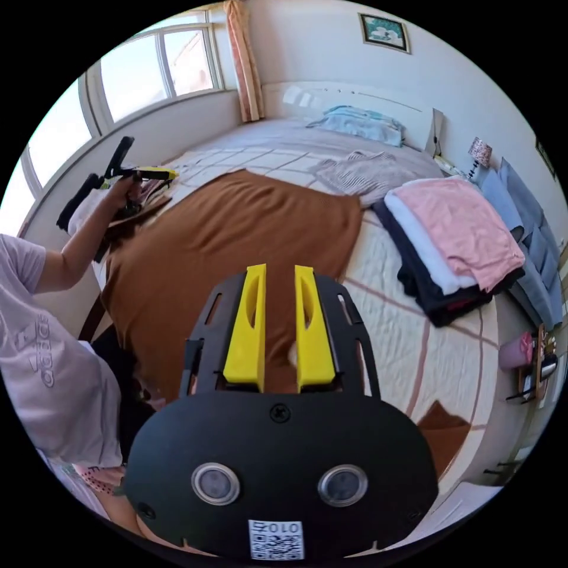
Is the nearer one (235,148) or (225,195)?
(225,195)

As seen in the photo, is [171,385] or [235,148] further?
[235,148]

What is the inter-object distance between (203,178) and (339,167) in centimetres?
56.3

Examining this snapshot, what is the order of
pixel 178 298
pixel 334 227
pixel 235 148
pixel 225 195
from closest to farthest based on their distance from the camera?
pixel 178 298 → pixel 334 227 → pixel 225 195 → pixel 235 148

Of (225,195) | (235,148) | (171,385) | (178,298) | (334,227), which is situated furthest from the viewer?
(235,148)

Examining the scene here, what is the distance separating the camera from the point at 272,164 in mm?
586

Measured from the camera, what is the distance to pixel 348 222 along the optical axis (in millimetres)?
363

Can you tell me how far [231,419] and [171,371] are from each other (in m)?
0.279

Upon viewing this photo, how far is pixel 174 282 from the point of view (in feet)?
1.015

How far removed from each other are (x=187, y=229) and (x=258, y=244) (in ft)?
0.742

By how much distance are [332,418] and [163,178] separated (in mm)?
943

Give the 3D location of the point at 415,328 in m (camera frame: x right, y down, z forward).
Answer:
(0.234, 0.069, 0.240)

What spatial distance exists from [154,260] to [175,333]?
224 millimetres

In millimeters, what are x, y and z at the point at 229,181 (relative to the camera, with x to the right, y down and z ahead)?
(-202, -391, 509)

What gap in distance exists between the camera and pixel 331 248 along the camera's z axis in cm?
32.7

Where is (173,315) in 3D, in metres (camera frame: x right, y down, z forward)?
(-0.213, 0.049, 0.274)

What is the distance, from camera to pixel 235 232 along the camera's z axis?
1.204 feet

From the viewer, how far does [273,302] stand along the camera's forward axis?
275mm

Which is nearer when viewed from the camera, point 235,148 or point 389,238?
point 389,238

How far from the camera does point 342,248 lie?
0.325 metres

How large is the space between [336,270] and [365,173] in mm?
390

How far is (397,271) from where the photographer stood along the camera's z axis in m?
0.303

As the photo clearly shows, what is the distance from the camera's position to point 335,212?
38.7cm
